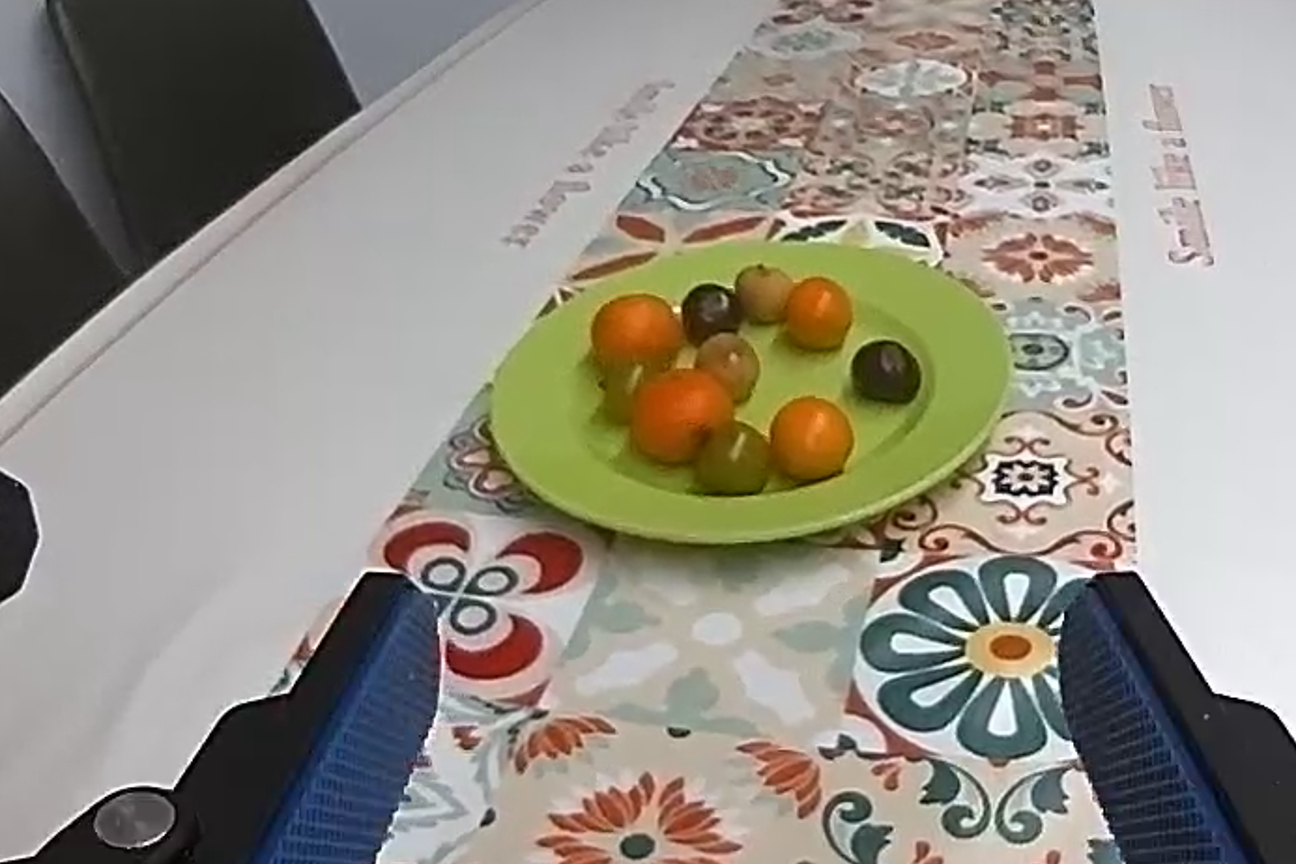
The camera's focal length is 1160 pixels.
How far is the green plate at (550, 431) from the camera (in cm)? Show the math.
True size ≈ 21.6 cm
Opposite edges: (493, 433), (1008, 351)
Apparent size = √((1008 - 493)² + (433 - 351)²) = 521 px
Distance from the camera = focal length · true size / apparent size = 1160 · 21.6 / 521 = 48.1 cm
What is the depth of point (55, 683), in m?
0.367
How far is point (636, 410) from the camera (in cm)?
45.2
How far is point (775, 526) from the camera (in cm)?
39.5
